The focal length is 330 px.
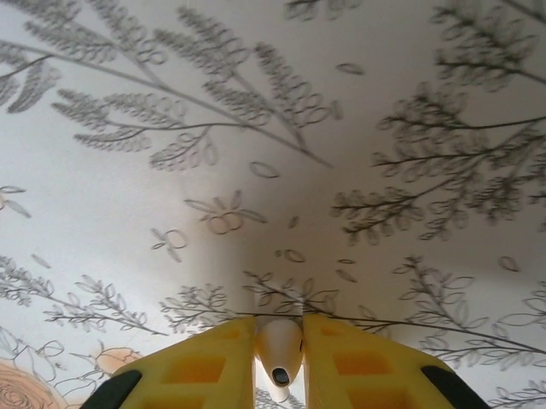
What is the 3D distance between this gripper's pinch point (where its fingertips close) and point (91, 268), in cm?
5.6

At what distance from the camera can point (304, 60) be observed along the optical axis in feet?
0.210

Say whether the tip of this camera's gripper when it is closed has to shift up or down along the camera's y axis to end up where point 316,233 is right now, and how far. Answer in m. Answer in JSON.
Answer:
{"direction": "up", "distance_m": 0.029}

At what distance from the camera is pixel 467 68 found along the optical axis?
2.41 inches

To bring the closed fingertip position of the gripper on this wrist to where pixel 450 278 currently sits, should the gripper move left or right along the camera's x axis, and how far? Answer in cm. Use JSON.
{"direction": "right", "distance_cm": 4.2}

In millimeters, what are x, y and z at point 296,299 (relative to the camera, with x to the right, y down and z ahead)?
(6, 26, 90)

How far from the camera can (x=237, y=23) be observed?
2.47 inches

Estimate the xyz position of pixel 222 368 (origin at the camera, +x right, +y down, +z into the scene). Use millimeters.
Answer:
(-11, 34, 69)

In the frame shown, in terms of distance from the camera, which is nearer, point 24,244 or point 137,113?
point 137,113

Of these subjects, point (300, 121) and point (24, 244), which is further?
point (24, 244)

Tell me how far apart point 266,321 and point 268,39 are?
0.072 meters

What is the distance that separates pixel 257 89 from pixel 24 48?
5.0 cm

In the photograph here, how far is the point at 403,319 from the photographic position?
0.289 feet

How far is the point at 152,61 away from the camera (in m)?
0.068

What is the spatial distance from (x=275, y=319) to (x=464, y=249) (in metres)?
0.052

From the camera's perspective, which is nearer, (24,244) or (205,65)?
(205,65)

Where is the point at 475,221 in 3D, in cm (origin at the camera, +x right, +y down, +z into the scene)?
(4.5, 0.4, 7.4)

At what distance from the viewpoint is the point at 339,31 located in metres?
0.061

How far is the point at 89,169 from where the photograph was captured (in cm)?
8.0

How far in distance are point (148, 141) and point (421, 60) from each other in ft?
0.193

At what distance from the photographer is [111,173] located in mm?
80

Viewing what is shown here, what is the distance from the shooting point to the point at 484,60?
0.198 ft

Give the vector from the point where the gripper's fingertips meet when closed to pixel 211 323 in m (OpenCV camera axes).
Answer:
(-0.020, -0.001, 0.004)

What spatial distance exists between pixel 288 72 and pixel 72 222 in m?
0.068

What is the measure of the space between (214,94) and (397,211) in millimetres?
48
